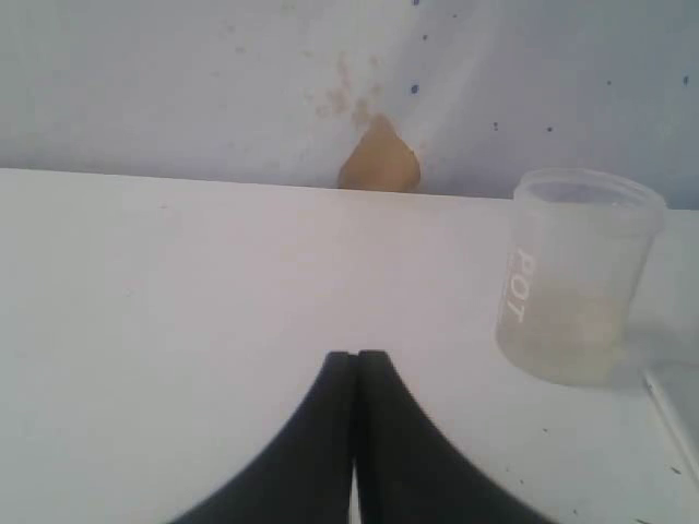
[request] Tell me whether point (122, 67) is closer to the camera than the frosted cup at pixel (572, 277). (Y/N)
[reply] N
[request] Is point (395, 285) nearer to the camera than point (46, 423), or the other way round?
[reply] point (46, 423)
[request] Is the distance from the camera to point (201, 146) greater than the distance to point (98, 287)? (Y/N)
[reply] Y
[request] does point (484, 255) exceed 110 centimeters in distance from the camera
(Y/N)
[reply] N
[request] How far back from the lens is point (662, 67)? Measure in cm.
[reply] 59.9
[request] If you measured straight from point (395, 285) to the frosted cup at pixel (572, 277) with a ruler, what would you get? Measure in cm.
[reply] 16.8
